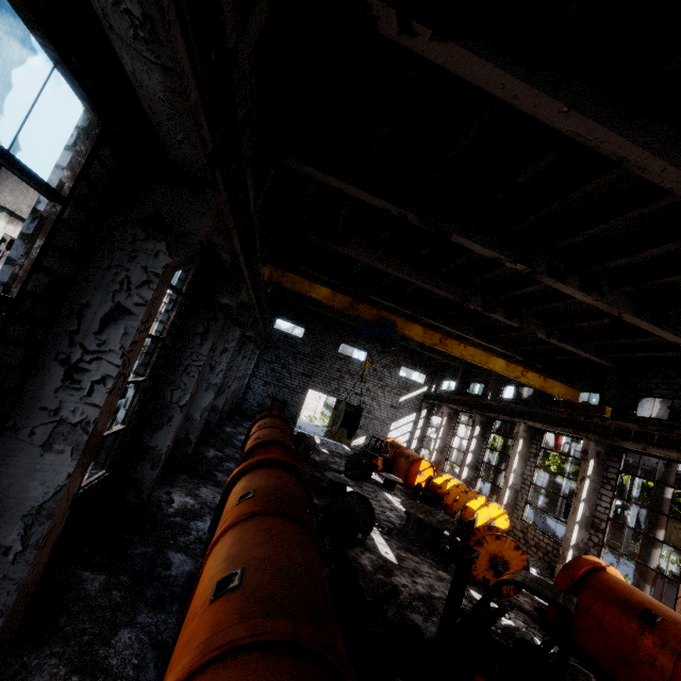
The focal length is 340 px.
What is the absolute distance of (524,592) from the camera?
12.6 meters

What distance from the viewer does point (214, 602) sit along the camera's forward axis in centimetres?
412

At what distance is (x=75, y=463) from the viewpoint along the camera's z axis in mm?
3768

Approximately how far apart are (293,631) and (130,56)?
5299 millimetres

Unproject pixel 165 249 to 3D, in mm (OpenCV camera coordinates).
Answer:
(-2116, -1100, 4117)

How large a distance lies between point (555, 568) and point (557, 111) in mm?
17945

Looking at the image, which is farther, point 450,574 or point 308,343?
point 308,343

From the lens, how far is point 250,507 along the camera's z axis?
663 centimetres

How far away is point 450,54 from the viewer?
17.4ft

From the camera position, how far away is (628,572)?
931 inches

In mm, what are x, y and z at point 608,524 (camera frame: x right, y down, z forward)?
(11470, 7867, 14594)

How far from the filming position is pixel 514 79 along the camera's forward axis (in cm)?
532

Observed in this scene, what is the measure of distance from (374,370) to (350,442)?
23.1 feet

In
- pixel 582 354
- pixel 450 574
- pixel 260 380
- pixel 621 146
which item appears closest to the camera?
pixel 621 146

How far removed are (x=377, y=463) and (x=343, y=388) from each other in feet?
29.5

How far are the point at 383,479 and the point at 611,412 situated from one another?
1368 centimetres

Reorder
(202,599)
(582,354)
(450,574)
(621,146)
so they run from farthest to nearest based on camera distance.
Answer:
1. (582,354)
2. (450,574)
3. (621,146)
4. (202,599)

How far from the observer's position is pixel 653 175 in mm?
6059

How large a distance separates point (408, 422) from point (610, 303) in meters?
23.9

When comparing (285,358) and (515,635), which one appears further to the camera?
(285,358)

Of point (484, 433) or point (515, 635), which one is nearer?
point (515, 635)

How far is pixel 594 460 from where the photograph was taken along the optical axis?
15.5m

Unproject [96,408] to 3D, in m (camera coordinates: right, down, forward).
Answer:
(-2.76, 0.76, 3.85)
